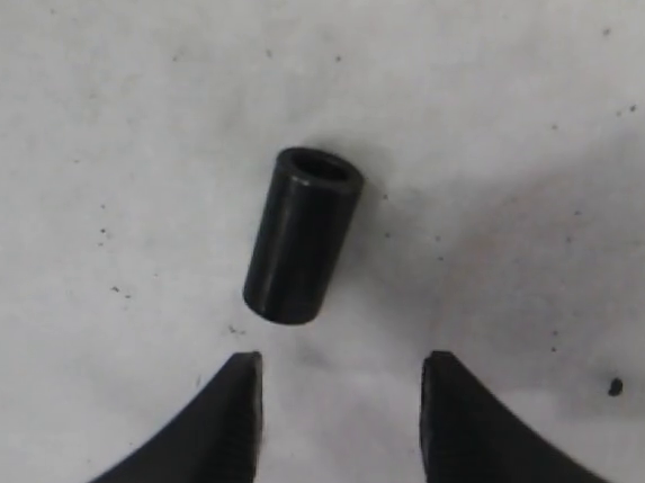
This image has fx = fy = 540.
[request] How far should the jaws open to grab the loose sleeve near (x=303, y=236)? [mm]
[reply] Approximately 18 millimetres.
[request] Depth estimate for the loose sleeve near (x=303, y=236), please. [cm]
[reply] The depth is 11.1 centimetres.
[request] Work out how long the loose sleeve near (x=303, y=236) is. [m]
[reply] That's around 0.039 metres.
